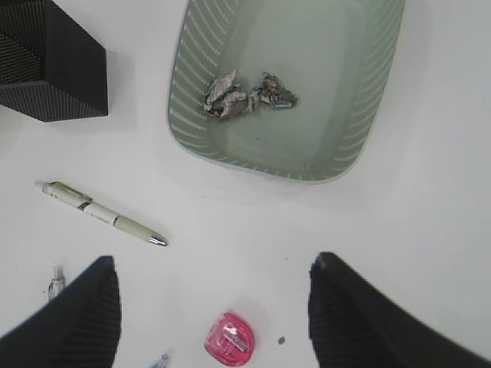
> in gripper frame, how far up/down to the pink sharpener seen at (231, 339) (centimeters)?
In gripper coordinates, the vertical correction needed to align with the pink sharpener seen at (231, 339) is 21cm down.
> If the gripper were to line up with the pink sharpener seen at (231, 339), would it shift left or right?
The side of the gripper that the pink sharpener seen at (231, 339) is on is the right.
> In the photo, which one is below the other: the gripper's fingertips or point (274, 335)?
In the photo, point (274, 335) is below the gripper's fingertips.
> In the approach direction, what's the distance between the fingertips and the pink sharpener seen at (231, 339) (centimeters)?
The forward distance from the fingertips along the tool axis to the pink sharpener seen at (231, 339) is 18cm.
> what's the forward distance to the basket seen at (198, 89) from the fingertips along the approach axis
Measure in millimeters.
In the gripper's forward direction, the gap from the tips to the basket seen at (198, 89) measures 282mm.
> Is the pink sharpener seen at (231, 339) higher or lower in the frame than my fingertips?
The pink sharpener seen at (231, 339) is lower in the frame.
